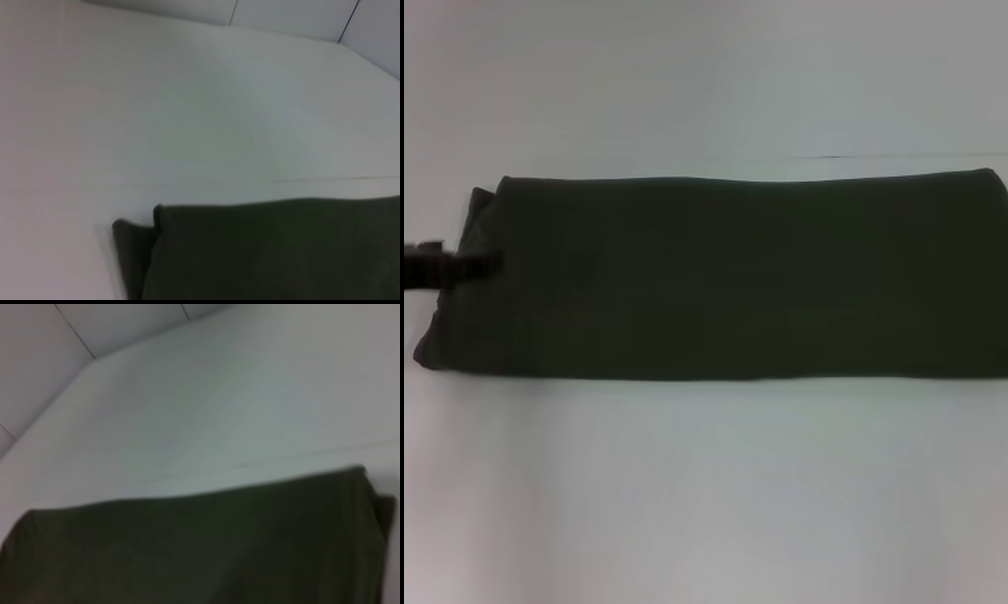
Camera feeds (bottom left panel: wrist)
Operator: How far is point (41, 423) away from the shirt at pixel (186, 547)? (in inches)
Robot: 28.8 in
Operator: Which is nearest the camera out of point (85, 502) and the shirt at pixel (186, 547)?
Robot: The shirt at pixel (186, 547)
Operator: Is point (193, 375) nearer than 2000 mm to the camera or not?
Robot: Yep
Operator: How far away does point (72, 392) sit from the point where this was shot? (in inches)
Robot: 41.0 in
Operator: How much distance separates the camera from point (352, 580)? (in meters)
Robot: 0.276 m
